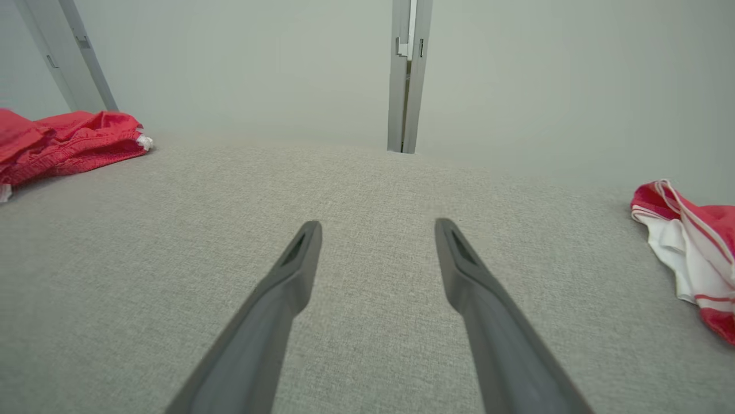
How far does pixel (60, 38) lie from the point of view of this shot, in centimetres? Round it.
79 centimetres

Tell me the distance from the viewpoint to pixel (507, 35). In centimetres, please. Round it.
55 centimetres

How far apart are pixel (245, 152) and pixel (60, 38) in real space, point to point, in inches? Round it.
37 inches

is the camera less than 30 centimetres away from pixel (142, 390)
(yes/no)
yes

